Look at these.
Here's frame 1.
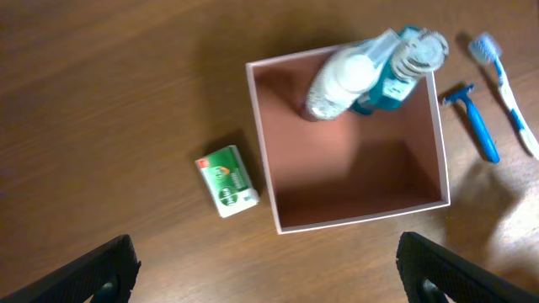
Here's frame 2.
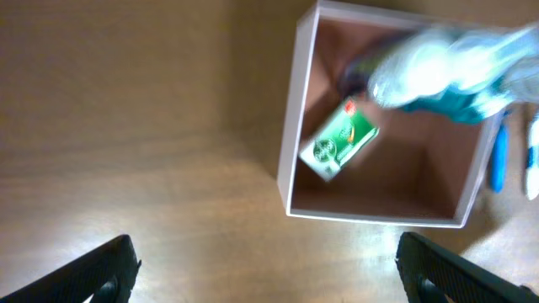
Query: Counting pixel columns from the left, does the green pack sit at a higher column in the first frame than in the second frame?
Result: no
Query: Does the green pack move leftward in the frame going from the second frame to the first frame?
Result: yes
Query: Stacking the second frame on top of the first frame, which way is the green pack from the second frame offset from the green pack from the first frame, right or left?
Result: right
